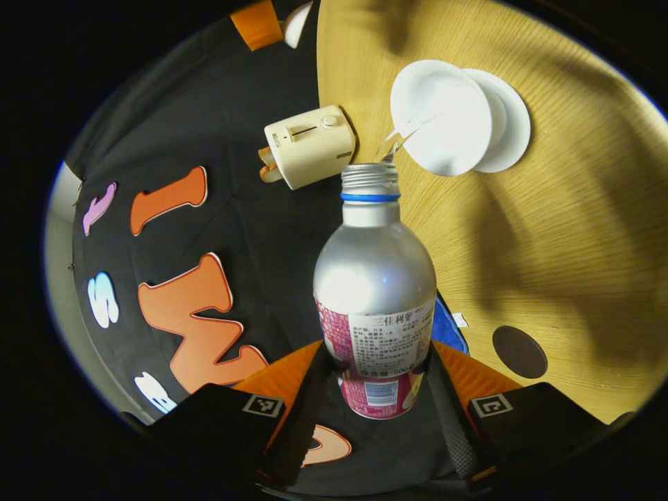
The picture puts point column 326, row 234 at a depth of 56.7cm.
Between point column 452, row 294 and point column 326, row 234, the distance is 36.1cm.
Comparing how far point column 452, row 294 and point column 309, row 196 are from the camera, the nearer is point column 452, row 294.
